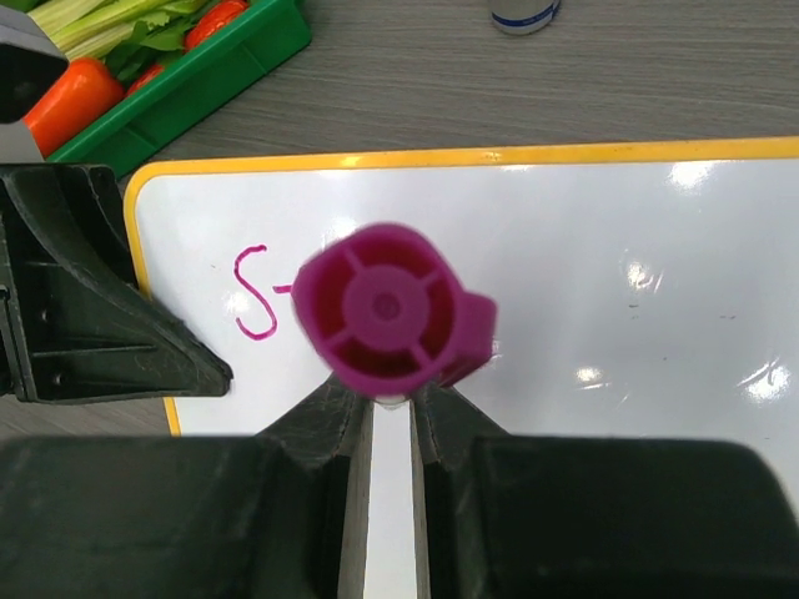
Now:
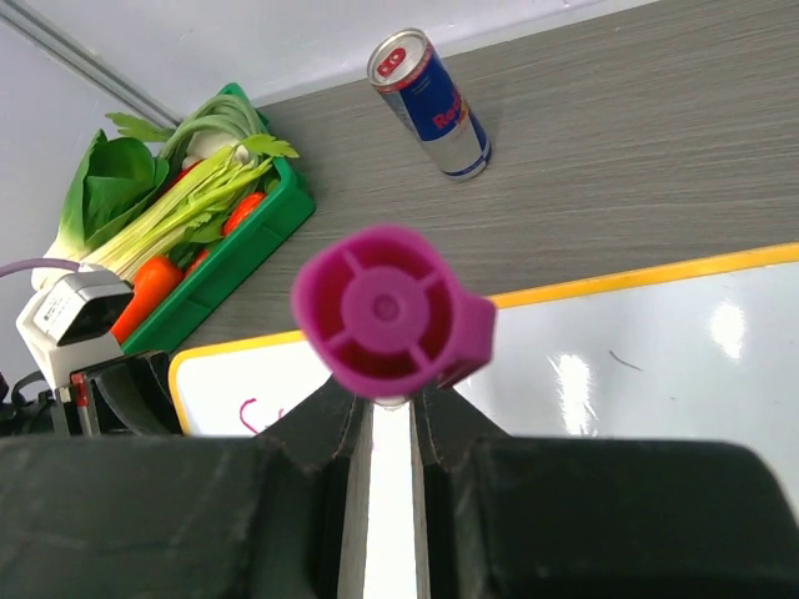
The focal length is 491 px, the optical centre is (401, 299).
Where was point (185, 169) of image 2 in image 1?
out of view
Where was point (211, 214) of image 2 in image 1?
[170, 15]
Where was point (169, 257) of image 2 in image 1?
[106, 64]
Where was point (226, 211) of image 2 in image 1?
[191, 17]
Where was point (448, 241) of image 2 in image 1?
[488, 109]
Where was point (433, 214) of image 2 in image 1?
[472, 71]
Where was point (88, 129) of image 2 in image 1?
out of view
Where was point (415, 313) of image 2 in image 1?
moved
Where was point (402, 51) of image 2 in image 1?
out of view
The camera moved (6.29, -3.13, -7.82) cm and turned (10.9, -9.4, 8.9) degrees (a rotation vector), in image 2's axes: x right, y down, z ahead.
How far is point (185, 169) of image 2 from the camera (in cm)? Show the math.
Match in image 1: out of view, so can't triangulate
Estimated depth ≈ 58.7 cm
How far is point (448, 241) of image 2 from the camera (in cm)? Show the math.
Match in image 1: (488, 109)
Lens distortion: small
Without the rotation = (488, 109) rotated by (-10.9, 9.4, -8.9) degrees = (543, 188)
Disparity in x = 543 - 448 = 95 px
Pixels from centre = 543 - 401 = 142 px
Depth = (focal length * move right - pixels from centre * move ahead) / disparity = (491 * 6.29 - 142 * (-7.82)) / 95 = (3088.39 - (-1110.44)) / 95 = 4198.83 / 95 = 44.2 cm
